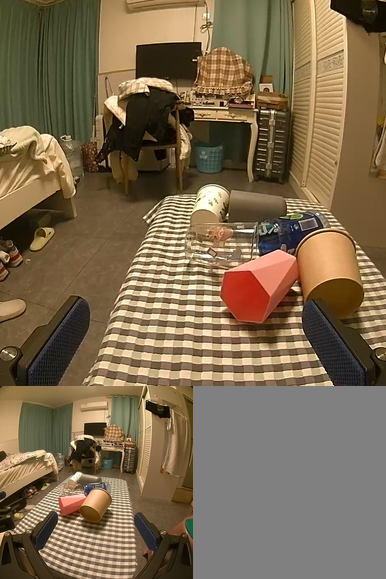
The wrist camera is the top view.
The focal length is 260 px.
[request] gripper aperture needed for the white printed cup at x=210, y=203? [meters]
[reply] 0.060 meters
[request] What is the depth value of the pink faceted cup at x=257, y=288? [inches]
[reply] 10.1 inches
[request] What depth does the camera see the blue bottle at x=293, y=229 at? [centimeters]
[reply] 35.5 centimeters
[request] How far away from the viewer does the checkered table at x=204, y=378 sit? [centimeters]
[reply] 21.4 centimeters
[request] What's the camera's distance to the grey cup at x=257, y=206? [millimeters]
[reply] 444 millimeters
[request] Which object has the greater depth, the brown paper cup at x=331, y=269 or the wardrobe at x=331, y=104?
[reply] the wardrobe
